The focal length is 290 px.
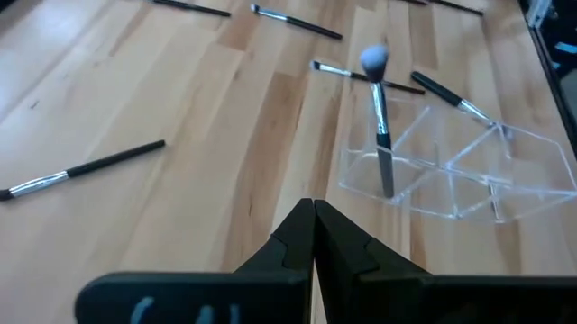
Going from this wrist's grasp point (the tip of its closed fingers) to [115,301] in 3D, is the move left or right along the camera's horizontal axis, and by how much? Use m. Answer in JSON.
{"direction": "left", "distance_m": 0.031}

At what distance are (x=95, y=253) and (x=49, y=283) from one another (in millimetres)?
34

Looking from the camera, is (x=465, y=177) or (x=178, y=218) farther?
(x=465, y=177)

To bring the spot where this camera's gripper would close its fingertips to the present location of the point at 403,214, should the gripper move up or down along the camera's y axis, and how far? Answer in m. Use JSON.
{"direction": "down", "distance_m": 0.031}

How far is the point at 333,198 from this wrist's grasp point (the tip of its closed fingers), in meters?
0.182

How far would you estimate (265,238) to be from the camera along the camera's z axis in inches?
10.15

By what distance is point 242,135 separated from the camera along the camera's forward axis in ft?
1.008

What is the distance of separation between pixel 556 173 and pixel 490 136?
8.7 cm

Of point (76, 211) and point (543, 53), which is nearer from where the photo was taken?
point (76, 211)

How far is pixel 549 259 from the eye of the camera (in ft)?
0.964

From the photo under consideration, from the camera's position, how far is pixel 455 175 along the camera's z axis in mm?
328

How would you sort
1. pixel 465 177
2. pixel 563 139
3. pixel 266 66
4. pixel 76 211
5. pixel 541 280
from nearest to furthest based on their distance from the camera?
pixel 541 280, pixel 76 211, pixel 465 177, pixel 266 66, pixel 563 139

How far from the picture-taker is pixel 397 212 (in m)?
0.292

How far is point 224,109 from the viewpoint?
320 mm

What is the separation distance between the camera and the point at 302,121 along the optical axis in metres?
0.330

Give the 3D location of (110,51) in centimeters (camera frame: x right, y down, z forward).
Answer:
(-20.8, -13.1, 33.4)

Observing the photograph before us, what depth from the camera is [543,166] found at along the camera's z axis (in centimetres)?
35.8

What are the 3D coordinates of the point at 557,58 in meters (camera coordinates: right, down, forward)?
(0.596, -0.238, 0.647)

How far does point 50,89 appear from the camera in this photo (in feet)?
0.972

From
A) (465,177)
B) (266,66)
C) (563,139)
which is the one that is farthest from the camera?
(563,139)

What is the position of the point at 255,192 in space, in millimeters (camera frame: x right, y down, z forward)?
(-33, 26, 278)

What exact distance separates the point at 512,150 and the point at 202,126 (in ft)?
1.230

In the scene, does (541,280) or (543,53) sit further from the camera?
(543,53)

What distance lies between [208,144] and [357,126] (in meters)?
0.168

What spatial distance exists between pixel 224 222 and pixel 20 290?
0.494ft

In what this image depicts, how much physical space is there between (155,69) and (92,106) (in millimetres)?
78

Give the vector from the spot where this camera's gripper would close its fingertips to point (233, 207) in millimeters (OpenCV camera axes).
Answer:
(-63, 20, 158)
